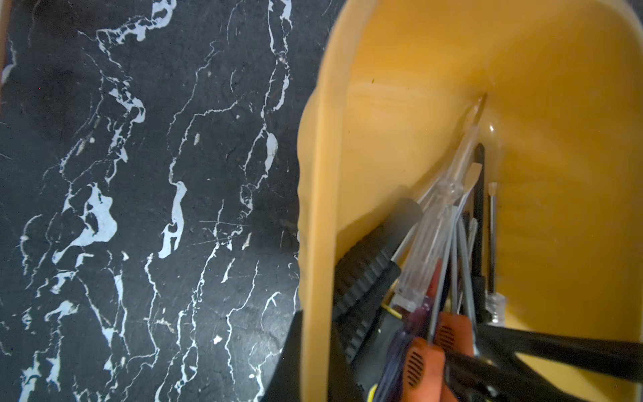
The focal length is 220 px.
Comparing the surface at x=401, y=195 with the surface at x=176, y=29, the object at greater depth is the surface at x=176, y=29.
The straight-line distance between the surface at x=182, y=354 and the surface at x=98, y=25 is 231 mm.
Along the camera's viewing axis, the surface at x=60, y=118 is 161 mm out.
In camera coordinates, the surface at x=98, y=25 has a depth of 164 mm.
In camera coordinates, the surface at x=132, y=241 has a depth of 159 mm.
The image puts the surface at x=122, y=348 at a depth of 157 mm.
